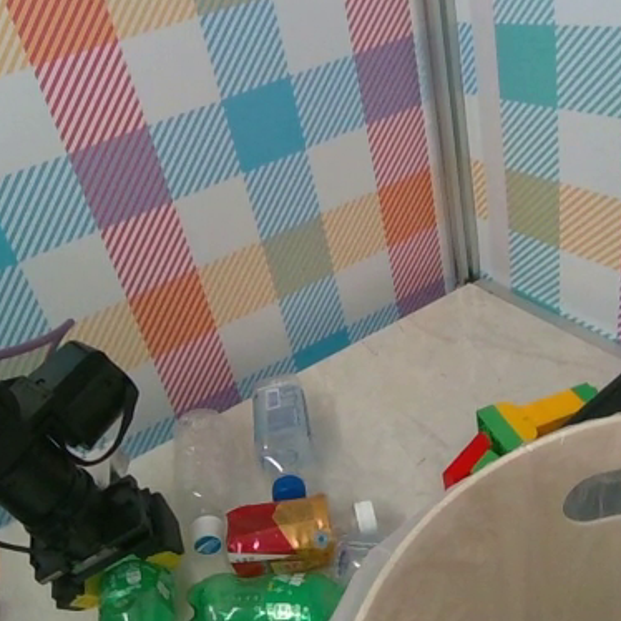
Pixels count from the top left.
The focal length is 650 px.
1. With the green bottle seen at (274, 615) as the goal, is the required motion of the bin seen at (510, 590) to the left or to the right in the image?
left
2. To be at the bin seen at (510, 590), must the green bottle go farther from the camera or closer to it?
closer
